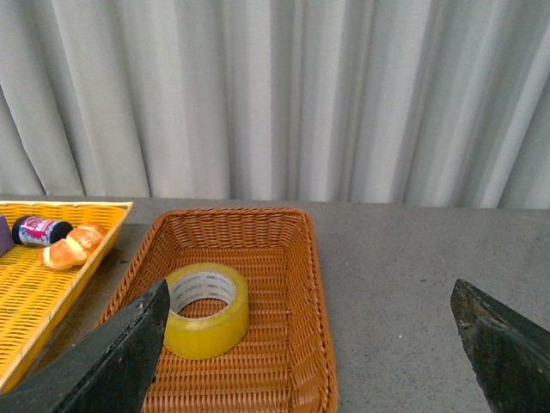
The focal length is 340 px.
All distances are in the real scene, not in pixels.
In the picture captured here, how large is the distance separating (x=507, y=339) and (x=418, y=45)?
2.002ft

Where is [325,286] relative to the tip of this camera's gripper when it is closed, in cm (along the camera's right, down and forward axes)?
(6.5, 8.8, 40.0)

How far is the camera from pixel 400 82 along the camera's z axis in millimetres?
609

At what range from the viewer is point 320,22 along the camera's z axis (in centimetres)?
58.3

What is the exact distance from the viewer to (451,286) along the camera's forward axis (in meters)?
0.505

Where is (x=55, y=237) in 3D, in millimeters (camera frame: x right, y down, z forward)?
(-351, 43, 540)

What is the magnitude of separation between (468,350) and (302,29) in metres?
0.622

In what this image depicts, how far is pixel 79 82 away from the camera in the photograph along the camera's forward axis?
0.592m

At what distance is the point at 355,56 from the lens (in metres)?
0.613

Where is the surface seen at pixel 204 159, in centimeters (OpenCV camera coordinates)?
(-14.2, -10.3, 68.7)

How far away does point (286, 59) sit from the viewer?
0.617 meters

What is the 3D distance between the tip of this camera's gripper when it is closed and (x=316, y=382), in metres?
0.253

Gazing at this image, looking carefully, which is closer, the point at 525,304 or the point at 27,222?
the point at 525,304

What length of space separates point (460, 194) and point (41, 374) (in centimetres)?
81.0

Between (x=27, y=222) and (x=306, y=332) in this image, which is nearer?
(x=306, y=332)

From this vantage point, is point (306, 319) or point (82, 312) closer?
point (306, 319)

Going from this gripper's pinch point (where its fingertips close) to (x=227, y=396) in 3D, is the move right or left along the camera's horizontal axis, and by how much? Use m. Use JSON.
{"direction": "left", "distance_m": 0.057}

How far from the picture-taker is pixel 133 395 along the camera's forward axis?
81mm

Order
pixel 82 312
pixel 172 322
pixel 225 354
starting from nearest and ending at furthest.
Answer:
pixel 172 322 < pixel 225 354 < pixel 82 312

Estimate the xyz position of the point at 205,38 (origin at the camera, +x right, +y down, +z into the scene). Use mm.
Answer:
(-119, -293, 578)

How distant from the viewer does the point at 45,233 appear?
537mm

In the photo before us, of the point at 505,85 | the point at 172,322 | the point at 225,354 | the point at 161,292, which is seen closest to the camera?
the point at 161,292

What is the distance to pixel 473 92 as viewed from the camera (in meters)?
0.600

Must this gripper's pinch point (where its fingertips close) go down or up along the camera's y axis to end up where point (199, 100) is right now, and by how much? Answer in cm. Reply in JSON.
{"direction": "up", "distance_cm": 22.4}

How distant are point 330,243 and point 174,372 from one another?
32.9 centimetres

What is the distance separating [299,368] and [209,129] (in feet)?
1.531

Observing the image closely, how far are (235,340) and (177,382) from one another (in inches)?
2.86
